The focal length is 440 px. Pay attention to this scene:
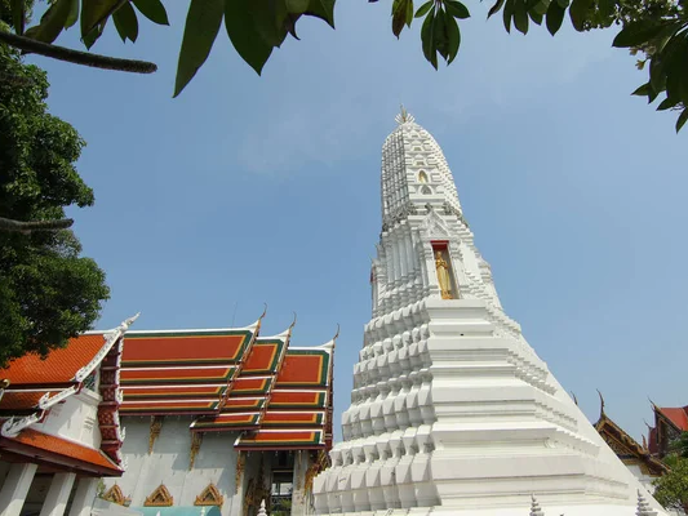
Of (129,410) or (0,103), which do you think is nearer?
(0,103)

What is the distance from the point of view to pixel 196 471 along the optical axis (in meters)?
19.4

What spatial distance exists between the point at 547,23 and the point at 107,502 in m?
16.6

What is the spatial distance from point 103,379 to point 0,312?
6.15 meters

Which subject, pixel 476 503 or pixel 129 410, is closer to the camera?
pixel 476 503

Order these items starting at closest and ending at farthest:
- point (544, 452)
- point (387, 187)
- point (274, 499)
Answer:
point (544, 452), point (387, 187), point (274, 499)

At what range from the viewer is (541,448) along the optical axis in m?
9.06

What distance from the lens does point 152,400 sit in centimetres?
2050

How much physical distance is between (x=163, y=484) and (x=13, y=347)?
1432 cm

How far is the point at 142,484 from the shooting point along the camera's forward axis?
19.3 m

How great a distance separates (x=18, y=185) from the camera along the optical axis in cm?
761

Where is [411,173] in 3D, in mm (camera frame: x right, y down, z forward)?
(2625, -3276, 17040)

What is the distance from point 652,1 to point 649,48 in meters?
0.89

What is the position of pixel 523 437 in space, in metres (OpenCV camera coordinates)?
(3.77, 3.77, 9.14)

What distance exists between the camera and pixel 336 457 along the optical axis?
447 inches

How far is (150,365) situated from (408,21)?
77.9 feet

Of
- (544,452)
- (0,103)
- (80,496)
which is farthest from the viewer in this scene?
(80,496)

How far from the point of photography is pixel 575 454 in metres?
8.70

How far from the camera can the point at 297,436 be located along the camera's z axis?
19489 millimetres

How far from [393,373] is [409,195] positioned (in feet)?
23.1

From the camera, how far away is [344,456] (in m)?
11.1

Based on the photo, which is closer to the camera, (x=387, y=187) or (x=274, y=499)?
(x=387, y=187)

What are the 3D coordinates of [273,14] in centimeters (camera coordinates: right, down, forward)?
(-13, -46, 84)
